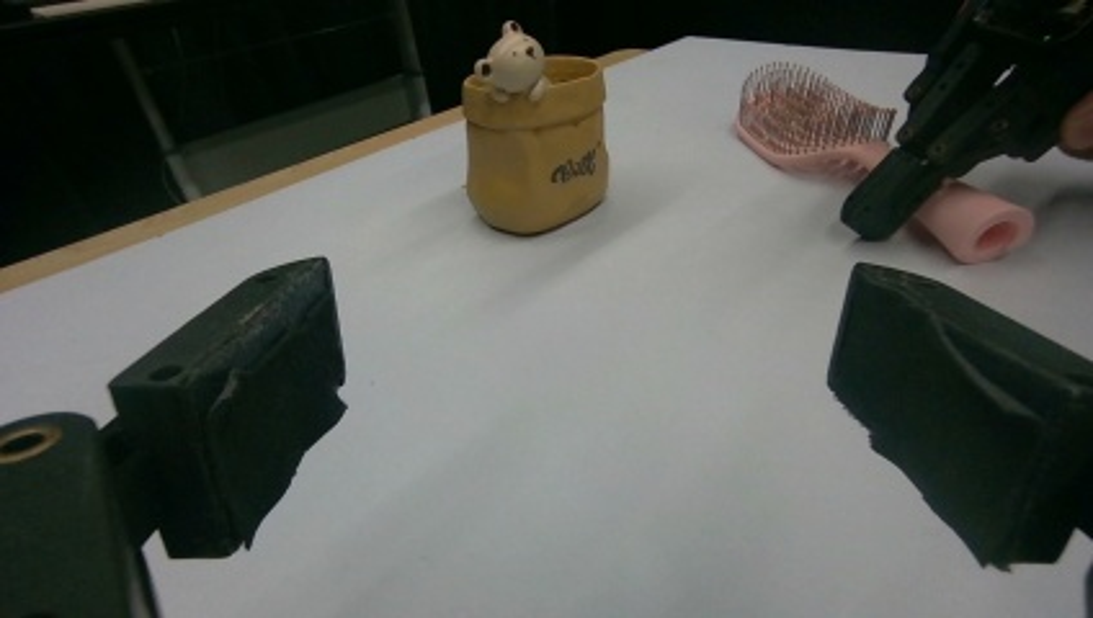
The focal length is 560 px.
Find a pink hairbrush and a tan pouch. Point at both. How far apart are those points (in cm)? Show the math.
Pink hairbrush: pixel (813, 130), depth ~ 35.1 cm
Tan pouch: pixel (537, 148), depth ~ 28.6 cm
Gap across the image ~ 17.5 cm
Depth gap = 35.1 - 28.6 = 6.5 cm
Straight-line distance = sqrt(gap across the image**2 + depth gap**2) = sqrt(17.5**2 + 6.5**2) = 18.7 cm
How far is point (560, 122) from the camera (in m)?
0.28
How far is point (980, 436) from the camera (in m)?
0.07
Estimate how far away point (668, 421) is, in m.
0.20
